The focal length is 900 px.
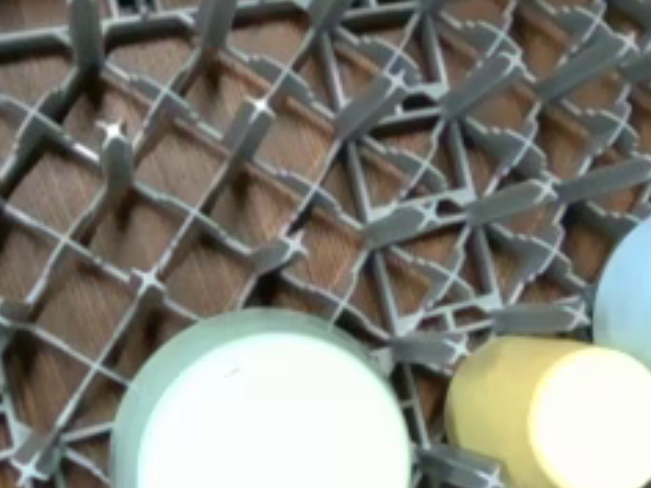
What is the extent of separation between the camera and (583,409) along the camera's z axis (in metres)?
0.323

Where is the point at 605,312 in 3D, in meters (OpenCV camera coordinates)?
(0.126, 0.031, 0.390)

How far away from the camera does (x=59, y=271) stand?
1.323 ft

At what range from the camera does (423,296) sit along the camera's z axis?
1.401ft

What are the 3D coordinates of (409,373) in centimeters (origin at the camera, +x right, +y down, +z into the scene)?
(4.0, 6.1, 41.7)

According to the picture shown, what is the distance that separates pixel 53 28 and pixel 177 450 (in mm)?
197

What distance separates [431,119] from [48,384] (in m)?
0.212

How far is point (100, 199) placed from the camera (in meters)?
0.396

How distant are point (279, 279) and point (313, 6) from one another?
0.126 m

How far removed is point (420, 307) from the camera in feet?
1.387

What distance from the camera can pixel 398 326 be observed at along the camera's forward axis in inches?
16.43

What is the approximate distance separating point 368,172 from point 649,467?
0.189 m

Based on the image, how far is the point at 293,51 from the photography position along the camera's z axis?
432mm

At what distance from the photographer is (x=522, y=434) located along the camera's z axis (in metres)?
0.328

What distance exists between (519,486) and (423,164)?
155 mm

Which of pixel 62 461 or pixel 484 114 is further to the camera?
pixel 484 114

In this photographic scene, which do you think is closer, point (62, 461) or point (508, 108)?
point (62, 461)

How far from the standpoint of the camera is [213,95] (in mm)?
427

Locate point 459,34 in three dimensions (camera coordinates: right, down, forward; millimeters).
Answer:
(67, -103, 441)
